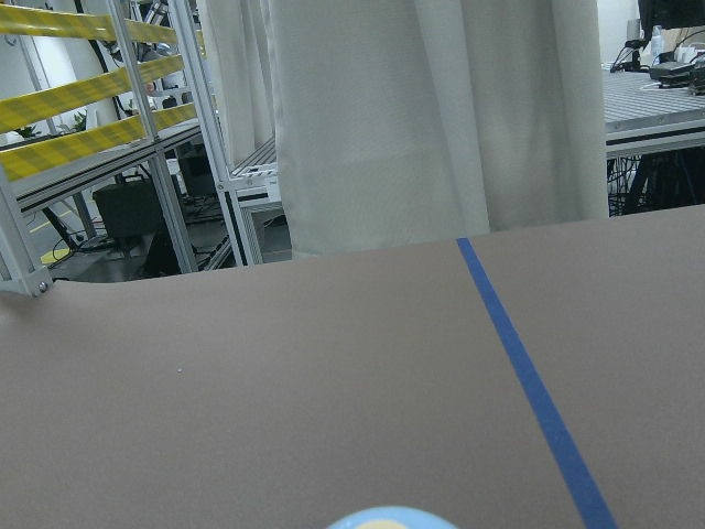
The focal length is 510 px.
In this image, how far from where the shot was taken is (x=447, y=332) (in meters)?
0.310

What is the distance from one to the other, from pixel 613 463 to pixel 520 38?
2.837 feet

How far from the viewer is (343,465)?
0.223 metres

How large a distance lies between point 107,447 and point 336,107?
2.662 feet

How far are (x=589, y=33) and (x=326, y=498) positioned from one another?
0.849 m

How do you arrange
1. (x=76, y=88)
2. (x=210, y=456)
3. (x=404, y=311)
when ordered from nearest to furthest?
(x=210, y=456)
(x=404, y=311)
(x=76, y=88)

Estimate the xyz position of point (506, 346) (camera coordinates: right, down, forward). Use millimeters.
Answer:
(86, 45, 287)

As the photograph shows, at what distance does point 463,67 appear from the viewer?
2.798ft

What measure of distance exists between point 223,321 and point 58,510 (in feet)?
0.550

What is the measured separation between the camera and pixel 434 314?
332 millimetres

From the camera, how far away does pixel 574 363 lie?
262mm

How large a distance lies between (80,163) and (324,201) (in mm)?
1097

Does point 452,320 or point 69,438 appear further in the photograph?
point 452,320

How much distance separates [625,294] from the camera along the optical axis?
316 millimetres

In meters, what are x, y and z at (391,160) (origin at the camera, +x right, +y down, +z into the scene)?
(0.076, -0.207, 0.995)

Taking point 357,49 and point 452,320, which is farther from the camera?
point 357,49

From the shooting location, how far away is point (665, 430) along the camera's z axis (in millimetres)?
210

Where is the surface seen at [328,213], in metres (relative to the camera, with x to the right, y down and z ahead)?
(-0.048, -0.108, 1.030)

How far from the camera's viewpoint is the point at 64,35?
1702 millimetres

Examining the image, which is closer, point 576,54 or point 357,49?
point 576,54

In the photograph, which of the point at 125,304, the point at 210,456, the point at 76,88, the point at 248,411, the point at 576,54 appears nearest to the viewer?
the point at 210,456

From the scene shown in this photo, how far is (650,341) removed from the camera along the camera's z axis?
26.8 cm

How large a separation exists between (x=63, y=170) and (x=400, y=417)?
5.535ft
